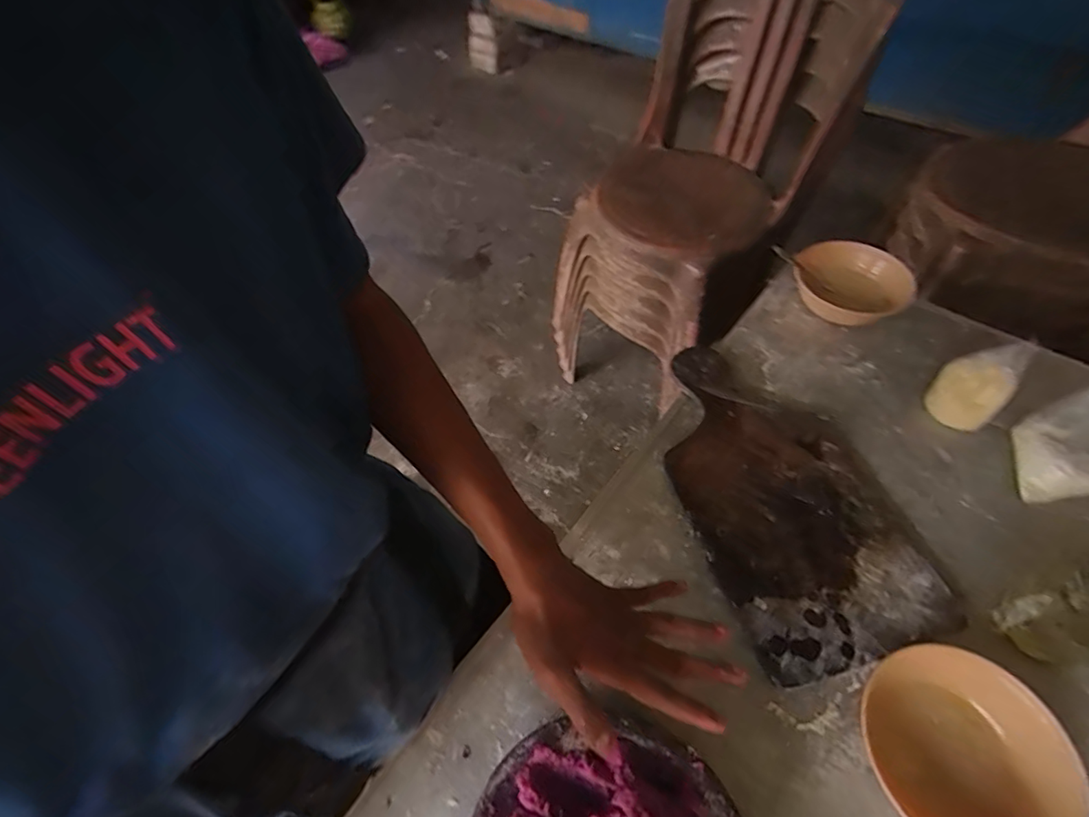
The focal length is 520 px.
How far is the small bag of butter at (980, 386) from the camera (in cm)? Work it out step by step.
Edges: (1023, 340), (955, 430)
Physical span ≈ 12.4 cm
Apparent span = √((1023 − 955)² + (430 − 340)²) = 113 px
Distance from the camera = focal length × physical span / apparent span = 520 × 12.4 / 113 = 57.1 cm
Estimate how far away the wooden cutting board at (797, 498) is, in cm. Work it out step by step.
Edges: (708, 347), (872, 661)
Physical span ≈ 38.6 cm
Apparent span = √((872 − 708)² + (661 − 347)²) = 354 px
Distance from the camera = focal length × physical span / apparent span = 520 × 38.6 / 354 = 56.7 cm
